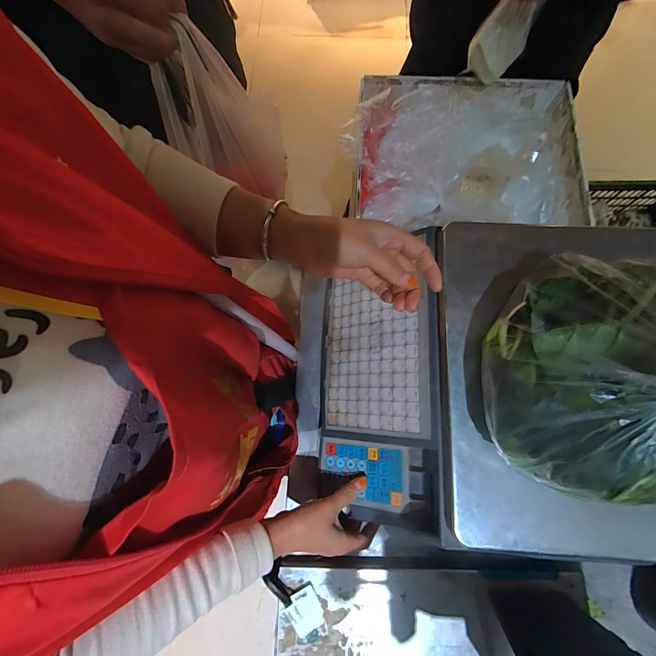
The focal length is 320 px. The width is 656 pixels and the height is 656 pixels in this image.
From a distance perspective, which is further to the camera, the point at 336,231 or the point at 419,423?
the point at 419,423

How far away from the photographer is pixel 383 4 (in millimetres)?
1951

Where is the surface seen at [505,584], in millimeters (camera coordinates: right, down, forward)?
(229, 331, 417)

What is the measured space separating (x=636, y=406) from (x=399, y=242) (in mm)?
204

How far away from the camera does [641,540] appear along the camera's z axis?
0.949 feet

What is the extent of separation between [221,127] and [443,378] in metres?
0.43

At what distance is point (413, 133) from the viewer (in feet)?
1.97

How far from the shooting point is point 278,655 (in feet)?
1.38

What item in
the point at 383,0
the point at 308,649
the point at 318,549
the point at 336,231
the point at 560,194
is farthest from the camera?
the point at 383,0

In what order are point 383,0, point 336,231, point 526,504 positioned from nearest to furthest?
point 336,231 → point 526,504 → point 383,0

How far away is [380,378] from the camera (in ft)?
1.33

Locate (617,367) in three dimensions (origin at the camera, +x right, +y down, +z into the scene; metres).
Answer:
(0.201, 0.027, 0.225)

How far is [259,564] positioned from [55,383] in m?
0.29

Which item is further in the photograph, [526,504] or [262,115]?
[262,115]

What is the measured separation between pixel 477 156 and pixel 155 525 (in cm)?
76.3

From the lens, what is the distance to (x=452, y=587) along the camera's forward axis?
424 millimetres

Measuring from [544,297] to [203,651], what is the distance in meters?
1.59

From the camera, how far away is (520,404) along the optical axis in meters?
0.26

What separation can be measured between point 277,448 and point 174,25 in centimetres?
48.5

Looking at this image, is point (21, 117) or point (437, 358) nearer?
point (21, 117)

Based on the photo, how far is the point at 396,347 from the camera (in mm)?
400

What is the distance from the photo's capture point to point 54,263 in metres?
0.13

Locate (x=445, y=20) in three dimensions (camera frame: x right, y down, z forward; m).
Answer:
(0.263, -0.689, 0.726)
